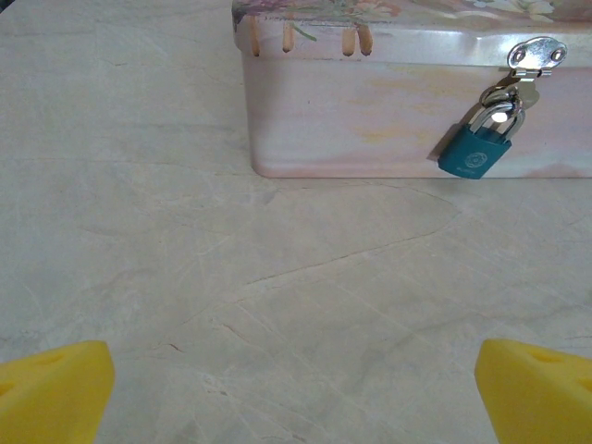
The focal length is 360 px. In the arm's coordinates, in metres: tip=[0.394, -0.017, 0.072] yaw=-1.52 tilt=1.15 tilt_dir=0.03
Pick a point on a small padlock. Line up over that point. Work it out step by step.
Small padlock: at (475, 155)
Spot straight below the gripper: (288, 410)
Error right in the image: about 0.093 m
Error up in the image: about 0.108 m
Image right, in the arm's axes = (cos(yaw), sin(yaw)) = (cos(-1.52), sin(-1.52)) = (0.051, -0.999)
Image up, in the arm's axes = (-sin(yaw), cos(yaw)) = (0.999, 0.051)
Move = error right * image right + error up * image up = 0.093 * (0.051, -0.999) + 0.108 * (0.999, 0.051) = (0.113, -0.087) m
Goal = tip + move = (0.394, -0.017) + (0.113, -0.087) = (0.507, -0.104) m
Distance to move = sqrt(0.113^2 + (-0.087)^2) = 0.143 m
Lined up to begin with (within 0.02 m)? 0.143 >= 0.02, so no
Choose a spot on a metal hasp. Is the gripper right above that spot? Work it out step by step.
Metal hasp: at (536, 54)
Spot straight below the gripper: (288, 410)
Error right in the image: about 0.098 m
Error up in the image: about 0.112 m
Image right, in the arm's axes = (cos(yaw), sin(yaw)) = (cos(-1.52), sin(-1.52)) = (0.051, -0.999)
Image up, in the arm's axes = (-sin(yaw), cos(yaw)) = (0.999, 0.051)
Move = error right * image right + error up * image up = 0.098 * (0.051, -0.999) + 0.112 * (0.999, 0.051) = (0.117, -0.092) m
Goal = tip + move = (0.394, -0.017) + (0.117, -0.092) = (0.511, -0.109) m
Distance to move = sqrt(0.117^2 + (-0.092)^2) = 0.149 m
Lined up (within 0.02 m)? 0.149 >= 0.02, so no
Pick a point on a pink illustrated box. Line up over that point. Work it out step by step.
Pink illustrated box: at (371, 111)
Spot straight below the gripper: (288, 410)
Error right in the image: about 0.038 m
Error up in the image: about 0.116 m
Image right, in the arm's axes = (cos(yaw), sin(yaw)) = (cos(-1.52), sin(-1.52)) = (0.051, -0.999)
Image up, in the arm's axes = (-sin(yaw), cos(yaw)) = (0.999, 0.051)
Move = error right * image right + error up * image up = 0.038 * (0.051, -0.999) + 0.116 * (0.999, 0.051) = (0.118, -0.032) m
Goal = tip + move = (0.394, -0.017) + (0.118, -0.032) = (0.512, -0.049) m
Distance to move = sqrt(0.118^2 + (-0.032)^2) = 0.122 m
Lined up to begin with (within 0.02 m)? 0.122 >= 0.02, so no
